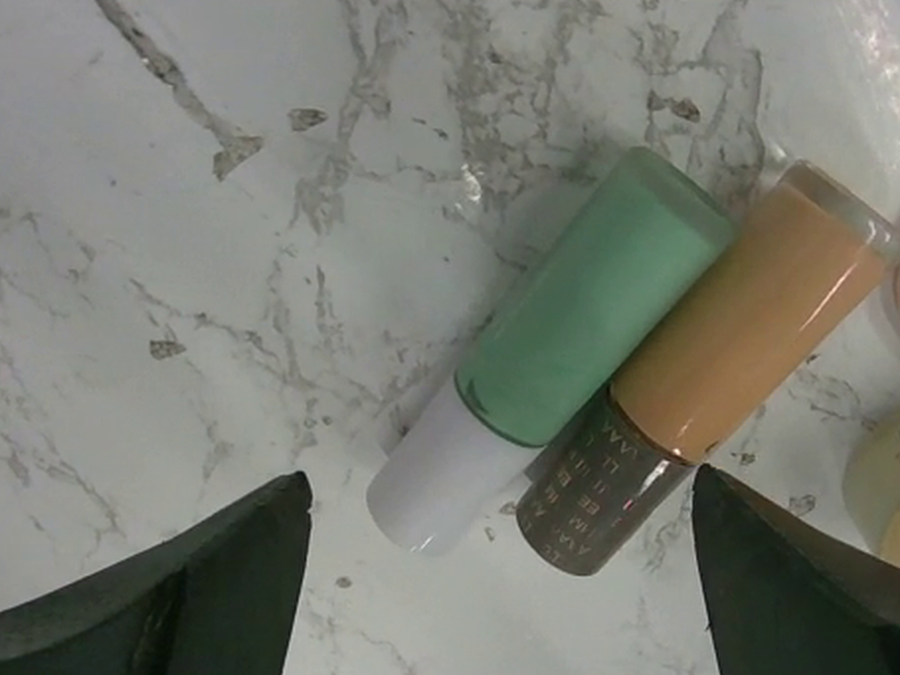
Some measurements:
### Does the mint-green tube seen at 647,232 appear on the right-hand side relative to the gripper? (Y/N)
Y.

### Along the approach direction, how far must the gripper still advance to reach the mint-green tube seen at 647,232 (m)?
0.053 metres.

